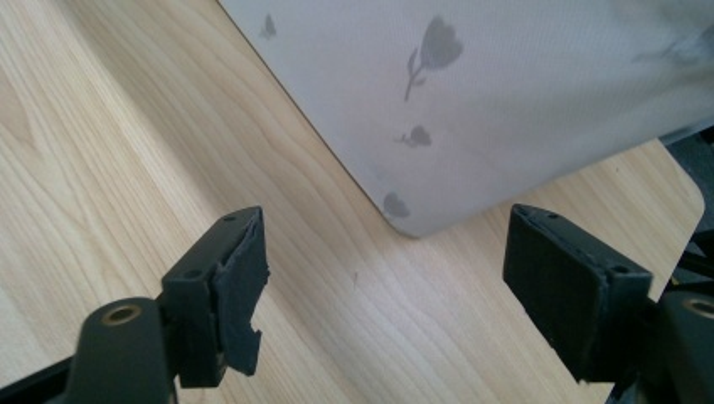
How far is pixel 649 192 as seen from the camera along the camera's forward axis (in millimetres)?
354

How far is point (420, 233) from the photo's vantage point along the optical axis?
22.9cm

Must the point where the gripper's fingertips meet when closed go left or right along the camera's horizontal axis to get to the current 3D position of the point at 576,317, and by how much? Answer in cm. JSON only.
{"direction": "right", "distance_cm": 3.5}

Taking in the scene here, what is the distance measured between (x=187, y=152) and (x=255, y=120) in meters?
0.045

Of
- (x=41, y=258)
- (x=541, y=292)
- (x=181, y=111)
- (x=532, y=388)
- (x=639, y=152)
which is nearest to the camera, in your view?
(x=541, y=292)

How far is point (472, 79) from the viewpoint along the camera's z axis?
14.0 cm

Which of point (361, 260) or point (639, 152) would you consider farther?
point (639, 152)

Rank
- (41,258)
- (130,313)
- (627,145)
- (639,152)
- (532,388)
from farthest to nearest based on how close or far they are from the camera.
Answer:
(639,152) → (532,388) → (41,258) → (627,145) → (130,313)

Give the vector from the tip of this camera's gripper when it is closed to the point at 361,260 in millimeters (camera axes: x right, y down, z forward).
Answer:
(-6, 29, 114)

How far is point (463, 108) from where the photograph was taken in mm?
149

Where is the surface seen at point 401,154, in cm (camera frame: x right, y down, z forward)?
(2.4, -2.5, 19.1)

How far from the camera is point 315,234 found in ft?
0.725

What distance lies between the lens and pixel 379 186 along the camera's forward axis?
22.0cm

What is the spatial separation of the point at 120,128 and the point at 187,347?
0.178m

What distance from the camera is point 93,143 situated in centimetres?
19.3

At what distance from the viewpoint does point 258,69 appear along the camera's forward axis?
0.800ft

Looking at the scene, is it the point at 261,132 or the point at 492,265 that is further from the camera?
the point at 492,265

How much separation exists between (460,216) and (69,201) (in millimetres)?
198

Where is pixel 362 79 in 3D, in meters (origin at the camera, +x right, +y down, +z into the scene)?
(0.003, -0.060, 0.180)

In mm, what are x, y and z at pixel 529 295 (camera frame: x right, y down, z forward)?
(42, 23, 89)

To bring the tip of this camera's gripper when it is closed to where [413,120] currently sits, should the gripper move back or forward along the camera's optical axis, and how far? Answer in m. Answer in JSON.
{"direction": "forward", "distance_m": 0.060}

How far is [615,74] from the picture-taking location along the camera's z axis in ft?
0.352

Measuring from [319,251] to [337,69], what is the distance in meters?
0.103

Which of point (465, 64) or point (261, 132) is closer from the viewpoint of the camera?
point (465, 64)

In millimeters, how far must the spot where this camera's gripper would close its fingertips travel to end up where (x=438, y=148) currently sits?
73

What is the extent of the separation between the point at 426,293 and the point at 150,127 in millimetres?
193

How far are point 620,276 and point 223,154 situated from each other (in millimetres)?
202
